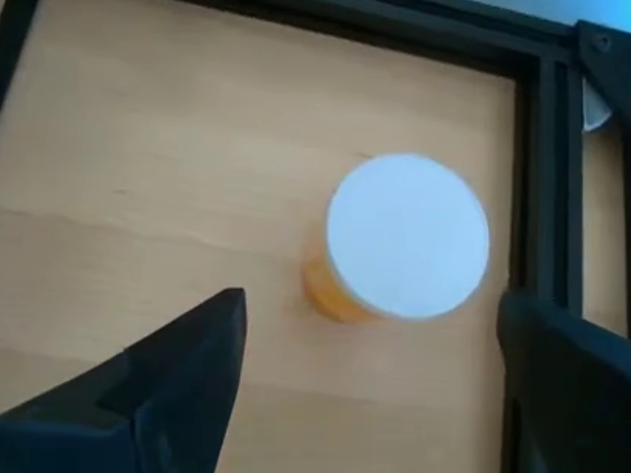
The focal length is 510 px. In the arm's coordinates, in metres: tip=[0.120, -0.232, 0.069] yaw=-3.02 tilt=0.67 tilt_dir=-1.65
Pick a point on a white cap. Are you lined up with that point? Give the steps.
White cap: at (408, 224)
Where the gripper would land if it went straight down: (319, 341)
Gap right in the picture: about 0.014 m
Gap up in the picture: about 0.025 m
Picture right, in the arm's axes = (cos(yaw), sin(yaw)) = (cos(-3.02), sin(-3.02)) = (-0.993, -0.121)
Picture up, in the arm's axes = (-sin(yaw), cos(yaw)) = (0.121, -0.993)
Move = gap right * picture right + gap up * picture up = 0.014 * (-0.993, -0.121) + 0.025 * (0.121, -0.993) = (-0.011, -0.027) m
Goal = tip + move = (0.120, -0.232) + (-0.011, -0.027) = (0.109, -0.259) m
Distance to move = sqrt((-0.011)^2 + (-0.027)^2) = 0.029 m
Lined up (within 0.02 m)? 0.029 >= 0.02, so no
